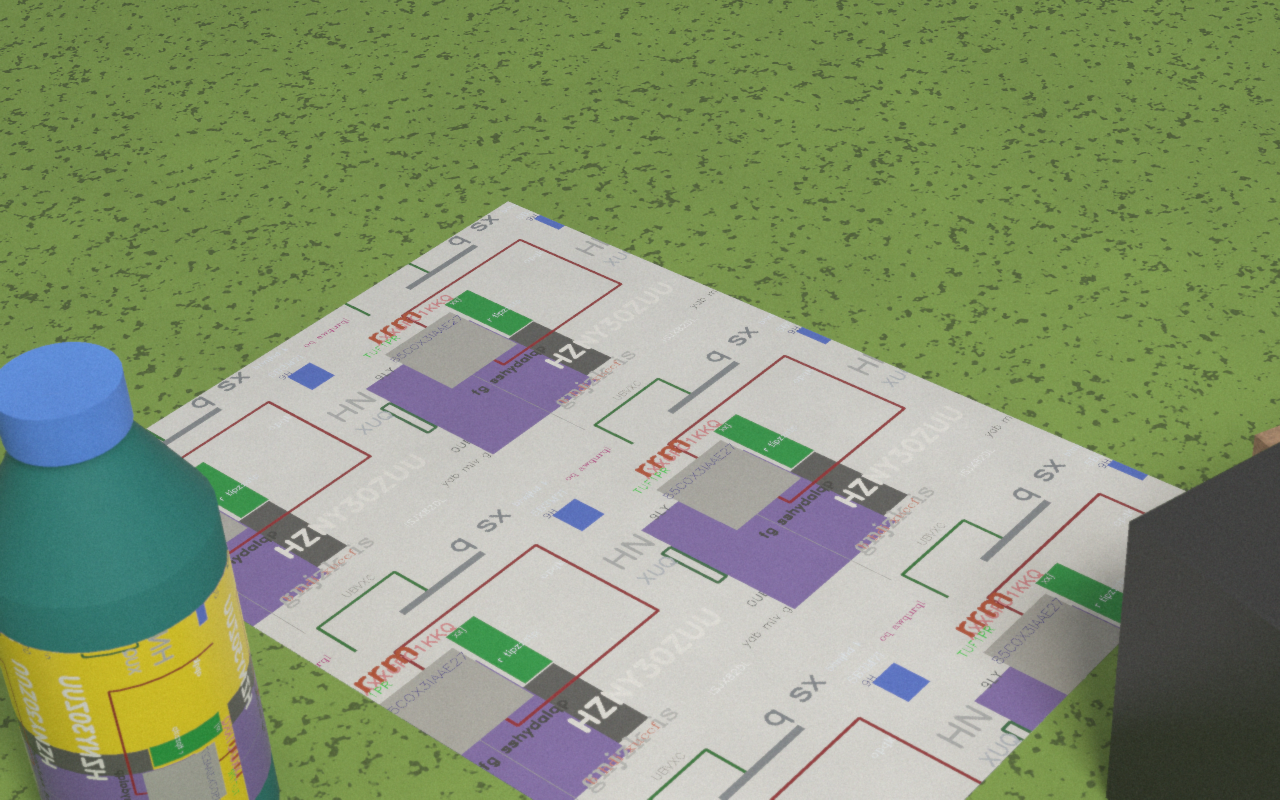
**Which is farther away in this picture, point (244, 147) or point (1230, 666)?**
point (244, 147)

**How far is point (1230, 666) to the bottle seen at (118, 598)? No need to be exact.**
~10 in

**Determine whether point (538, 322) or the bottle seen at (118, 598) is closer to the camera.**
the bottle seen at (118, 598)

**Distance between point (1026, 690) and point (538, 322) please
No need to be exact.**
~9 in

**In terms of distance from the camera, does point (49, 794) exceed point (1000, 459)? (Y/N)**
N

**the depth at point (993, 682)? No need to be exact.**
~25 in

**Guess how far point (1026, 690) is from the lens. No need to be exact.**
~25 in

**distance from point (244, 147) to point (993, 682)? No need to be exact.**
~16 in

